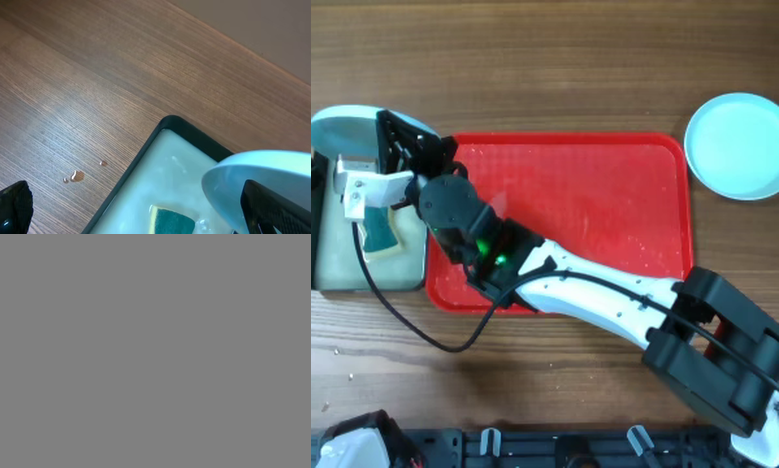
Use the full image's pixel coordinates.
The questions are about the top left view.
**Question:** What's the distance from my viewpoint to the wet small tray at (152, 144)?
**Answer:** 13.4 inches

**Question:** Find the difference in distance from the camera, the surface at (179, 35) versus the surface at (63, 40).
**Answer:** 2.8 inches

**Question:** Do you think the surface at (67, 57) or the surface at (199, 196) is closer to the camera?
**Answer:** the surface at (199, 196)

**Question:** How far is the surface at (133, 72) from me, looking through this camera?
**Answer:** 15.5 inches

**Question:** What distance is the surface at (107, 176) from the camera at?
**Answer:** 12.0 inches

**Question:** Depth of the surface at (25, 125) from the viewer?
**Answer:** 12.1 inches

